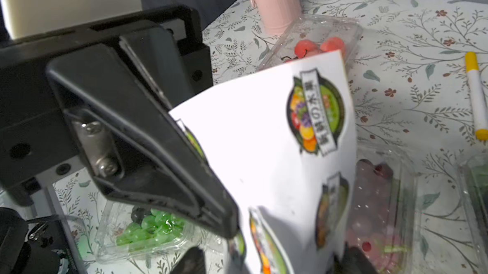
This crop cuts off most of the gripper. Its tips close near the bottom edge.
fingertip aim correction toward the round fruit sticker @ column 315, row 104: 0.4 in to the right / 2.2 in up.
